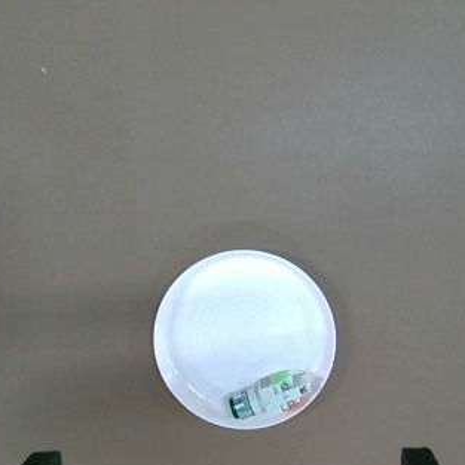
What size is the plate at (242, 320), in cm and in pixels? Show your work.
Actual size ≈ 18.4 cm
Opposite edges: (153, 339), (335, 339)
Apparent size = 335 - 153 = 182 px
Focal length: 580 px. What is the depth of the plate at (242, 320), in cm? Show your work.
Distance from the camera = focal length · actual size / apparent size = 580 · 18.4 / 182 = 58.6 cm
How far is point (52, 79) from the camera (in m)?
0.58
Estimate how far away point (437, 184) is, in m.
0.58
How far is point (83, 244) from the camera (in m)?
0.59
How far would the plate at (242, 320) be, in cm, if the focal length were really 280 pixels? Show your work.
Distance from the camera = focal length · actual size / apparent size = 280 · 18.4 / 182 = 28.3 cm
